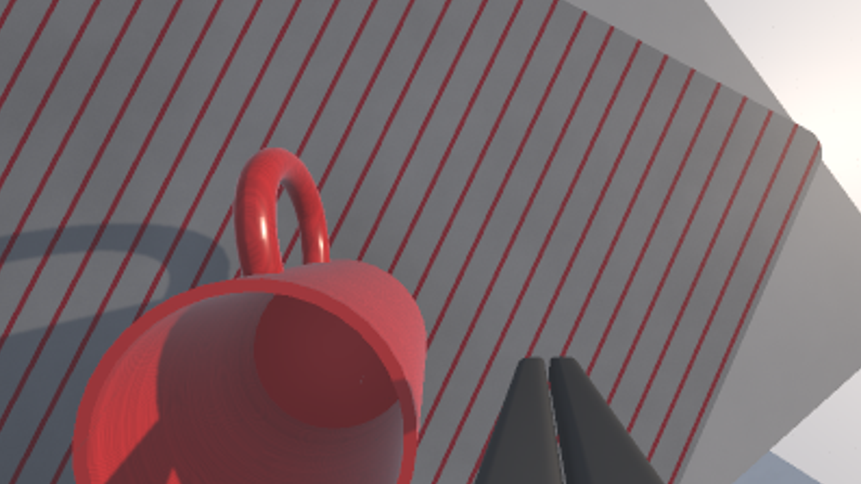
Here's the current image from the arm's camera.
If I want the fingers aimed exactly at the mug, how do I shift them without going forward? Round it. Answer: Left by 4 inches / down by 3 inches.
What's the distance from the claw tips to the spot at pixel 276,315? Round it. Answer: 6 inches.
remaining fingertip advance to the spot at pixel 703,372? Round it. Answer: 4 inches.
